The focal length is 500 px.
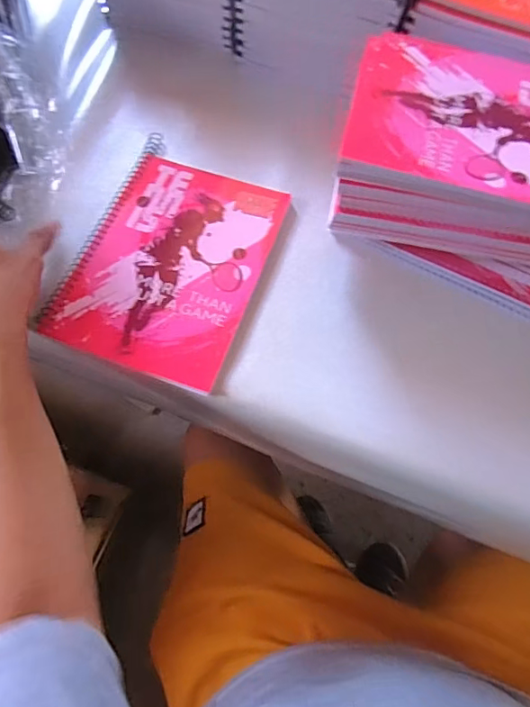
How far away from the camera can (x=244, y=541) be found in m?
0.529

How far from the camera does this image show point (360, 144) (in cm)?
34.6

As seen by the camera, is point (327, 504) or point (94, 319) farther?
point (327, 504)

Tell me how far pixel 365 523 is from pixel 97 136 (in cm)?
96.3

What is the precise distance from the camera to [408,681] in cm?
39.9

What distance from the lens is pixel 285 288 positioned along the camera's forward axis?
1.404ft

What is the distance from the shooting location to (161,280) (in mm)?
424

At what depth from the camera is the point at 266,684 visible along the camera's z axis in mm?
442

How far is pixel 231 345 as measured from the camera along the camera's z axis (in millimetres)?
404

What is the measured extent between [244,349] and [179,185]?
174mm

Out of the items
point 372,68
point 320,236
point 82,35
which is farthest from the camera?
point 82,35

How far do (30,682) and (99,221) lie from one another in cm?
33.3

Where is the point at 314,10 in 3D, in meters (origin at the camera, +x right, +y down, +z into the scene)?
(0.045, -0.317, 0.436)

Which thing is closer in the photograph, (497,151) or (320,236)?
(497,151)

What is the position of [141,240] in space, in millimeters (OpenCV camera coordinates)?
(-107, -100, 436)

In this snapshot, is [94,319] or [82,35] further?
[82,35]

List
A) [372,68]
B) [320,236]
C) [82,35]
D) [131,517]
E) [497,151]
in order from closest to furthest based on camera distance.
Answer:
1. [497,151]
2. [372,68]
3. [320,236]
4. [82,35]
5. [131,517]

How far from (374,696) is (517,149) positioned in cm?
40.0

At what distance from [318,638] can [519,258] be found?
377 millimetres

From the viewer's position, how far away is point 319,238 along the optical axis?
0.446 meters

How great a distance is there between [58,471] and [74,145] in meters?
0.304

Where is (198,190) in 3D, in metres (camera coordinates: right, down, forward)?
(-0.062, -0.152, 0.457)

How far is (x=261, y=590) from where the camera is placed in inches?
19.64
